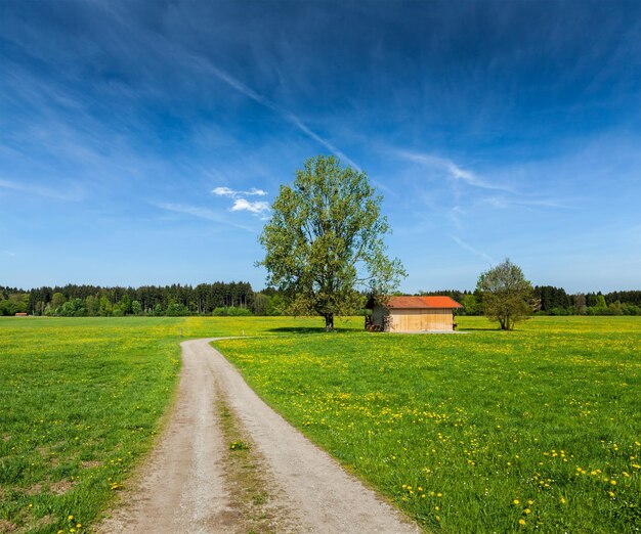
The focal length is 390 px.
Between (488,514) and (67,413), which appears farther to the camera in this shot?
(67,413)

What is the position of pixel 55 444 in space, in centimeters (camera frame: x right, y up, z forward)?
(-743, -499, 1105)

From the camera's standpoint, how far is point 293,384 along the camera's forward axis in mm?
19641

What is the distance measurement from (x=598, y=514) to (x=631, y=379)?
15.9 metres

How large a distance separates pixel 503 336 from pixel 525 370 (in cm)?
2773

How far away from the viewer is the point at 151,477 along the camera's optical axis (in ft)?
28.0

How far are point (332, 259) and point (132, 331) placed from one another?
41005 mm

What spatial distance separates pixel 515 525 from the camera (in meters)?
6.41

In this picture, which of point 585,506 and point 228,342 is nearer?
point 585,506

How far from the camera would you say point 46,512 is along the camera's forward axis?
7125mm

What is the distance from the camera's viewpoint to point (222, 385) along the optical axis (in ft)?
65.4

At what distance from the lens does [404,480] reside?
8.13 meters

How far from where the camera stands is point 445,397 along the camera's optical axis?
16234 mm

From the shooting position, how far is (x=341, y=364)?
2591 cm

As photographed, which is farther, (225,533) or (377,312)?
(377,312)

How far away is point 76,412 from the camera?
14344mm

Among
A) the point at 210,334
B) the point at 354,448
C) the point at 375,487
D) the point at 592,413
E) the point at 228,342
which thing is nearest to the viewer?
the point at 375,487

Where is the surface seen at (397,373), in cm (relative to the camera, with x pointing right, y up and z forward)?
(430, -595, 2191)

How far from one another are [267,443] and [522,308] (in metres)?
65.2

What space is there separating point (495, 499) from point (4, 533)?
27.7ft

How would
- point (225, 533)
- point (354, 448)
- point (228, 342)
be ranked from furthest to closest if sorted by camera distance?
point (228, 342), point (354, 448), point (225, 533)

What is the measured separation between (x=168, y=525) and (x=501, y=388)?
1534 centimetres

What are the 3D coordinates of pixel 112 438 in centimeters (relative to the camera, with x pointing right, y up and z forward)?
(-610, -502, 1152)
